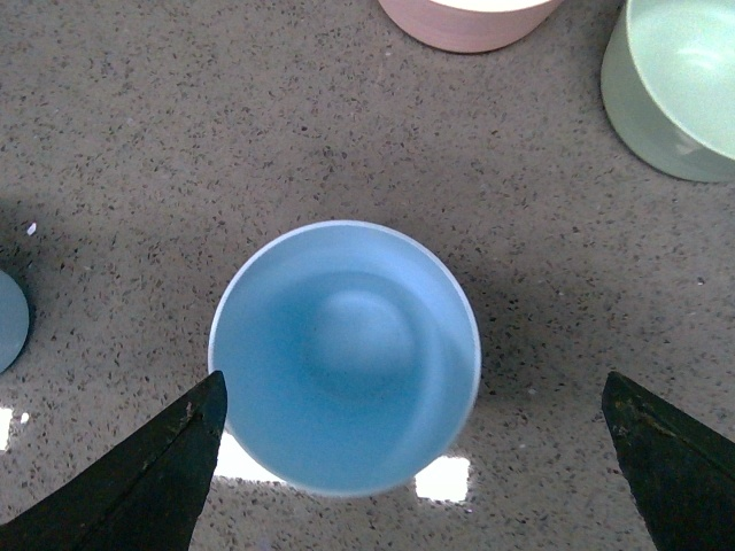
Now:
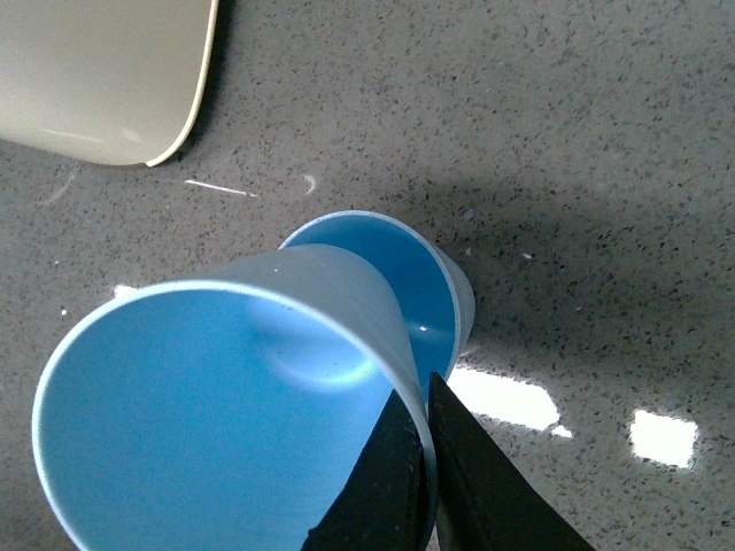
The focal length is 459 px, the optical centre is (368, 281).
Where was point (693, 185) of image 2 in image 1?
[222, 201]
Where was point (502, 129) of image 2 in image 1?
[65, 147]
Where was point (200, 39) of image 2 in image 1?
out of view
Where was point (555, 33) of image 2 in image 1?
[116, 68]
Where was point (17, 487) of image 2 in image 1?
out of view
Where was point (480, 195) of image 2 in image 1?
[41, 210]
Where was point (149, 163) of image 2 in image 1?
out of view
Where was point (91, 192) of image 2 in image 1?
out of view
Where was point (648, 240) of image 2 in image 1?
[188, 249]
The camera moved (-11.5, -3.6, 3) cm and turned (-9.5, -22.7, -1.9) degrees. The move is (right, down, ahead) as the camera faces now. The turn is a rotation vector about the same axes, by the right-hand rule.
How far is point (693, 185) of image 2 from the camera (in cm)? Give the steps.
Match in image 1: (222, 201)
Lens distortion: small
With the camera's turn undone = (222, 201) rotated by (9.5, 22.7, 1.9) degrees = (411, 122)
Shift in x = 411 - 693 = -282 px
Pixels from centre = 411 - 368 = 43 px
Depth = (focal length * move right - pixels from centre * move ahead) / shift = (459 * (-11.5) - 43 * 3) / (-282) = (-5278.5 - 129) / (-282) = -5407.5 / (-282) = 19.2 cm
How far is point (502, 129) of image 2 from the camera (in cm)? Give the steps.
Match in image 1: (65, 147)
Lens distortion: small
With the camera's turn undone = (65, 147) rotated by (9.5, 22.7, 1.9) degrees = (276, 81)
Shift in x = 276 - 502 = -226 px
Pixels from centre = 276 - 368 = -92 px
Depth = (focal length * move right - pixels from centre * move ahead) / shift = (459 * (-11.5) - (-92) * 3) / (-226) = (-5278.5 - (-276)) / (-226) = -5002.5 / (-226) = 22.1 cm
